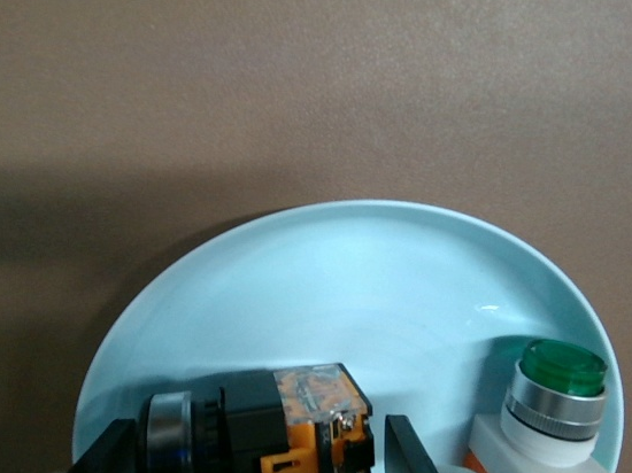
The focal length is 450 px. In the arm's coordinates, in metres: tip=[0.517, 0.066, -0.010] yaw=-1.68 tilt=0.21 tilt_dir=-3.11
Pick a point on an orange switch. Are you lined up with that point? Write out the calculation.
Orange switch: at (275, 441)
Going straight down, the gripper lands at: (263, 429)
Error right in the picture ≈ 0.006 m
Error up in the picture ≈ 0.022 m (as if seen from straight overhead; perspective puts the point's pixel below the landing spot)
Picture right, in the arm's axes = (cos(yaw), sin(yaw)) = (cos(-1.68), sin(-1.68)) = (-0.109, -0.994)
Picture up, in the arm's axes = (-sin(yaw), cos(yaw)) = (0.994, -0.109)
Move = error right × picture right + error up × picture up = 0.006 × (-0.109, -0.994) + 0.022 × (0.994, -0.109) = (0.021, -0.008) m
Target = tip + move = (0.517, 0.066) + (0.021, -0.008) = (0.538, 0.058) m
Length of the move = √(0.021² + (-0.008)²) = 0.022 m
Lined up (within 0.02 m)? 0.022 ≥ 0.02, so no
